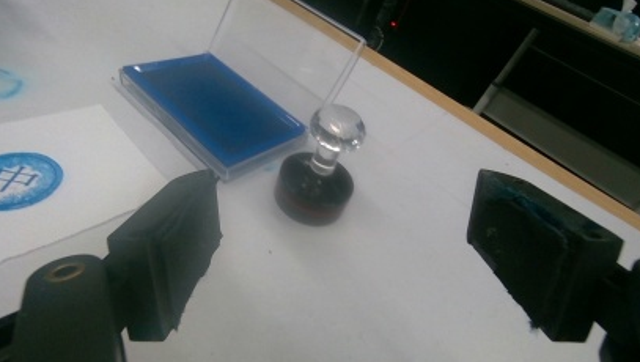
Calculate the distance from the round black stamp located at 315,184 to the spot at 301,24. Answer in millimeters. Number only.
146
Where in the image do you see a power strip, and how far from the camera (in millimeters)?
Not visible
Of the spot at 224,302 and the spot at 299,214, which one is farther from the camera?
spot at 299,214
